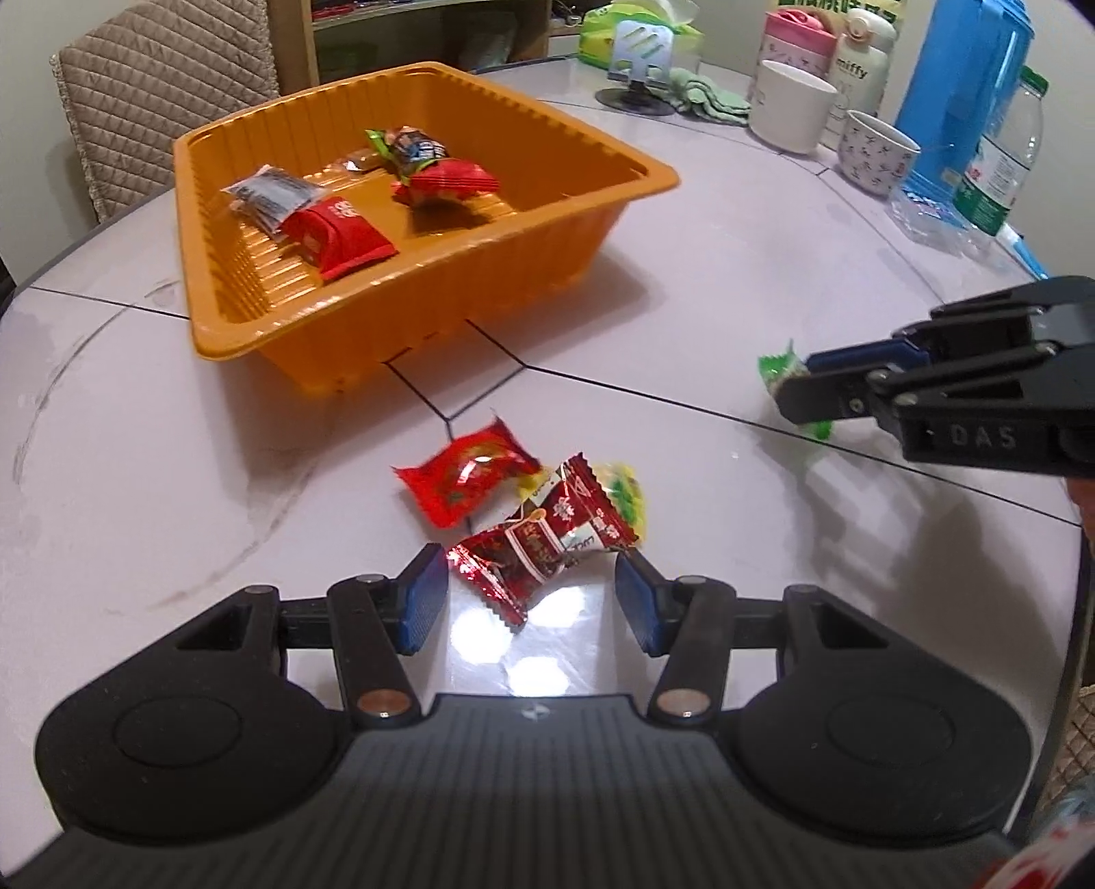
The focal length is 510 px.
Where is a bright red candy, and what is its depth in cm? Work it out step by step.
Position in the image: (458, 476)
Opposite edges: (417, 501), (514, 439)
Size in pixels = sqrt((514 - 417)^2 + (501 - 439)^2) = 115 px
Actual size ≈ 4.1 cm
Depth = focal length * actual size / size in pixels = 510 * 4.1 / 115 = 18.2 cm
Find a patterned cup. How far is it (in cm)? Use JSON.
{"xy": [876, 152], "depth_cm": 35.3}
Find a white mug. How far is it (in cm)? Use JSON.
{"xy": [792, 103], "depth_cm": 37.1}
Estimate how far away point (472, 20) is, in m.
0.994
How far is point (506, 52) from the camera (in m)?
1.007
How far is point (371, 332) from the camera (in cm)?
19.4
